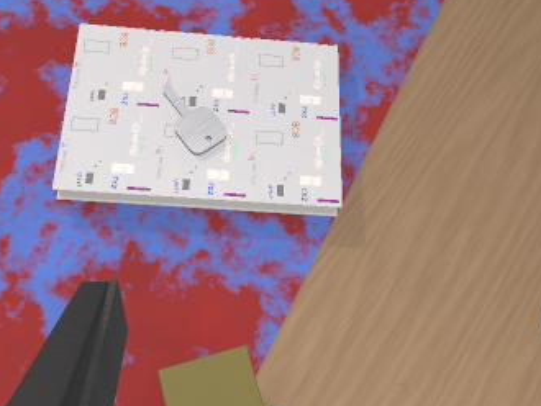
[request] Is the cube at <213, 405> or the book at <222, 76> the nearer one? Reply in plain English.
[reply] Depth-wise, of the cube at <213, 405> and the book at <222, 76>, the nearer is the cube.
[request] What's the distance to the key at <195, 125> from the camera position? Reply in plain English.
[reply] Along the camera's viewing axis, the key at <195, 125> is 406 millimetres out.
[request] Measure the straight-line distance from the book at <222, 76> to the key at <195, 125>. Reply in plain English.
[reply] The real-world distance between the book at <222, 76> and the key at <195, 125> is approximately 42 millimetres.
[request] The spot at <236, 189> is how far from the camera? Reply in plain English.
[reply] Looking through the camera, the spot at <236, 189> is about 398 millimetres away.
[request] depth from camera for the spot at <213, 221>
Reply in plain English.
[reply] The camera is separated from the spot at <213, 221> by 407 millimetres.
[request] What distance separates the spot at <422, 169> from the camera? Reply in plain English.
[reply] From the lens, the spot at <422, 169> is about 439 millimetres away.
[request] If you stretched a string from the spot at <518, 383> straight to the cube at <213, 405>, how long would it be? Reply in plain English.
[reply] The direct distance between the spot at <518, 383> and the cube at <213, 405> works out to 186 millimetres.
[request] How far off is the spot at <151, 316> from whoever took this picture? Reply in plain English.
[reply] The depth of the spot at <151, 316> is 382 millimetres.
